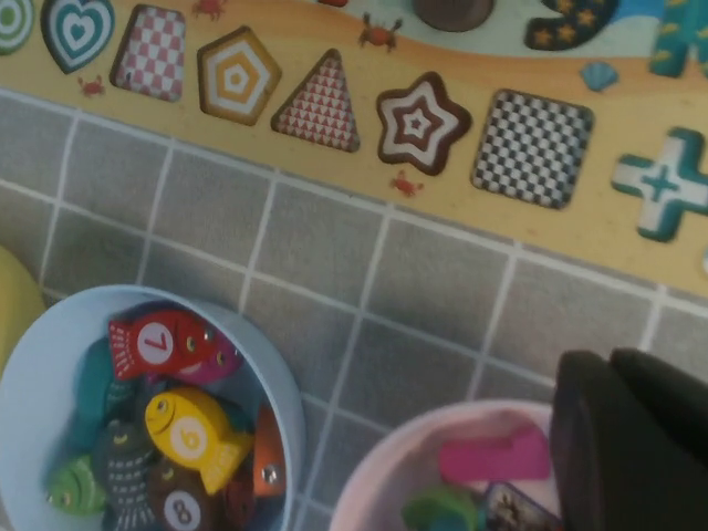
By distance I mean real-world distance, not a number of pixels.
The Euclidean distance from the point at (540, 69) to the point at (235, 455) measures 18 centimeters.
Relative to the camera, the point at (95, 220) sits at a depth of 30 centimeters.
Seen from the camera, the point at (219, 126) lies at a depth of 28 centimeters.
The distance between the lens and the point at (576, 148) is 23 centimeters.
